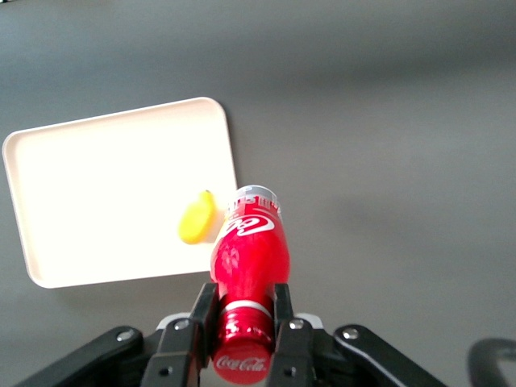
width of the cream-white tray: 26.3 cm
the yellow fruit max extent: 8.2 cm
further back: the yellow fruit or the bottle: The yellow fruit
